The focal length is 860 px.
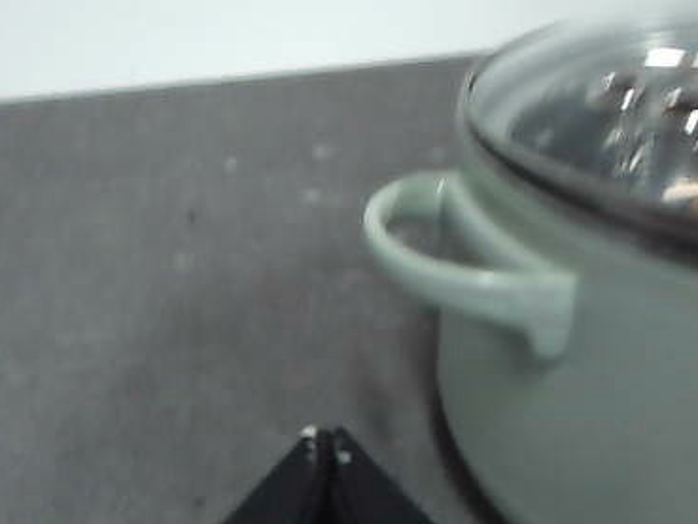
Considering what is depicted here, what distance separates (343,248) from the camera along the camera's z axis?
0.481m

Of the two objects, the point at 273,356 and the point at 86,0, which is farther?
the point at 86,0

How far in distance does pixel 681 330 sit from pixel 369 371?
0.201 meters

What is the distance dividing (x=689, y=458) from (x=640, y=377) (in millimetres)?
22

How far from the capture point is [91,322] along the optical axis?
1.394 ft

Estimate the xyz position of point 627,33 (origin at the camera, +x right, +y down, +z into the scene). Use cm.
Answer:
(10.9, -9.0, 34.5)

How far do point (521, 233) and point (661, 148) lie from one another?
15.6cm

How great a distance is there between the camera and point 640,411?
8.20 inches

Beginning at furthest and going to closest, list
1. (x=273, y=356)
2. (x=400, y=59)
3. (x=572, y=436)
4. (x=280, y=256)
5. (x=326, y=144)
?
1. (x=400, y=59)
2. (x=326, y=144)
3. (x=280, y=256)
4. (x=273, y=356)
5. (x=572, y=436)

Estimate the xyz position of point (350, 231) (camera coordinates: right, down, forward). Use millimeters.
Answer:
(1, -18, 499)

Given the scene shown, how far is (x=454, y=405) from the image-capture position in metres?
0.291

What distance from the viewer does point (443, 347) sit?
0.304m

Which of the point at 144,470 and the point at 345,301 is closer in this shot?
the point at 144,470

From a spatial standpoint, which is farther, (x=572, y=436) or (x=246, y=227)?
(x=246, y=227)

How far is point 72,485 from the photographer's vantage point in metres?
0.326

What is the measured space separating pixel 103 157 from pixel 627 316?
483 mm

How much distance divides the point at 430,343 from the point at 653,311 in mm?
205

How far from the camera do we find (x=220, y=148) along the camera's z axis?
2.036ft

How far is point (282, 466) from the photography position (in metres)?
0.115

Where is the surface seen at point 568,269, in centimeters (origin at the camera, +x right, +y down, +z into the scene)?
(5.4, 0.2, 21.2)

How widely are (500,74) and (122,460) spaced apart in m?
0.205

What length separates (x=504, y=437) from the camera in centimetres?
25.5

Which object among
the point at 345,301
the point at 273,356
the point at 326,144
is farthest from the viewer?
the point at 326,144
